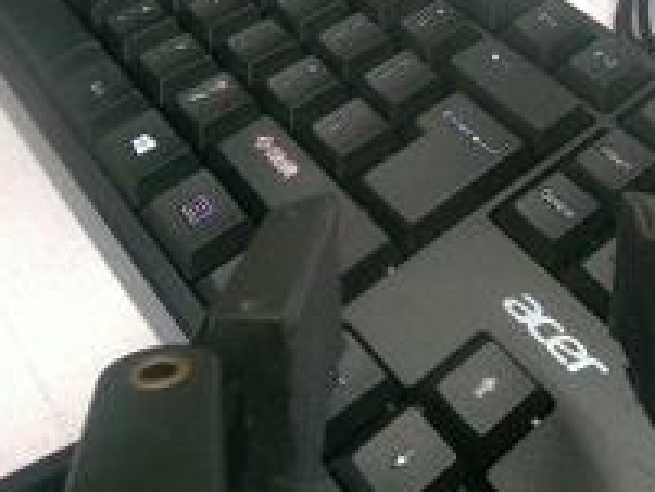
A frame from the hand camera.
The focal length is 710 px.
* **distant one of the arrow keys at 408,464, the point at 8,105:** The point at 8,105
* **the point at 581,490 or the point at 37,239 in front:** The point at 581,490
* **depth diff the point at 14,190 - the point at 412,382:** 2.2 inches
* **camera range to the point at 395,324:** 5.4 inches
* **d(the point at 581,490, the arrow keys at 408,464):** 1.2 inches
* **the point at 653,174 depth estimate:** 5.7 inches
* **the point at 412,382 / the point at 653,174 distance:** 2.7 inches
